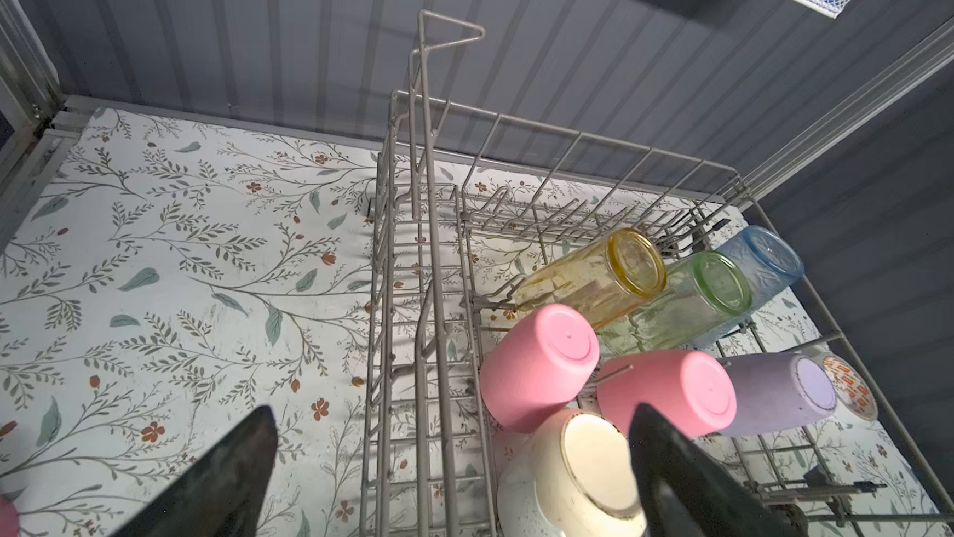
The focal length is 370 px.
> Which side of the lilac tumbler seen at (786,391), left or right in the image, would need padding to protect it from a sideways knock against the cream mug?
Left.
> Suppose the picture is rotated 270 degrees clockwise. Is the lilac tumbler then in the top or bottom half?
Top.
